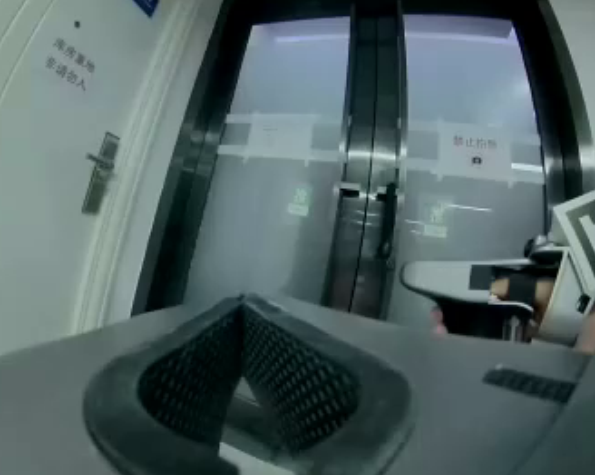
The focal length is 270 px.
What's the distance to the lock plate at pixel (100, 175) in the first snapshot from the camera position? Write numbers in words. eighty-nine centimetres
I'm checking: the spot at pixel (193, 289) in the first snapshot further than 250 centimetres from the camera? no
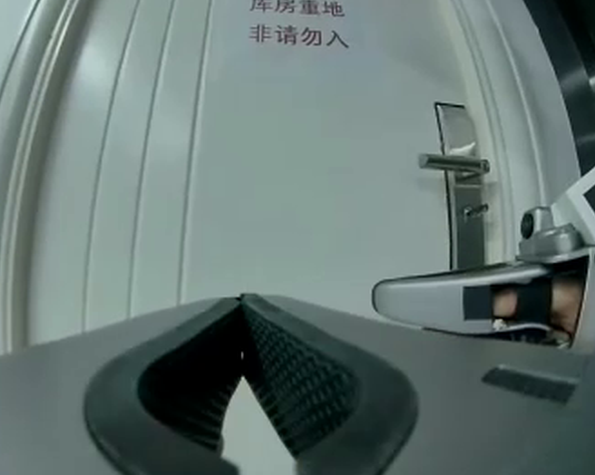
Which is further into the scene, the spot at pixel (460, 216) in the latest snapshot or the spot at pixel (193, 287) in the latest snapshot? the spot at pixel (460, 216) in the latest snapshot
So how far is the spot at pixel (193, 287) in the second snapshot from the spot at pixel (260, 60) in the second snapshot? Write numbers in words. thirty-nine centimetres
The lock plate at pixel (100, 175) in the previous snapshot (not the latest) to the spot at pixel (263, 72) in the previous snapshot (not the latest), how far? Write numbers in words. one hundred one centimetres
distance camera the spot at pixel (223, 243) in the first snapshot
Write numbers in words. one hundred twenty-eight centimetres
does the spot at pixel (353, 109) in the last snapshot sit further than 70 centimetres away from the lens no
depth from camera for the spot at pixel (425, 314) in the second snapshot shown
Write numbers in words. fifteen centimetres
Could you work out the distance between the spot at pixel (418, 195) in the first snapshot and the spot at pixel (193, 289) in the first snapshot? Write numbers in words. one hundred eight centimetres
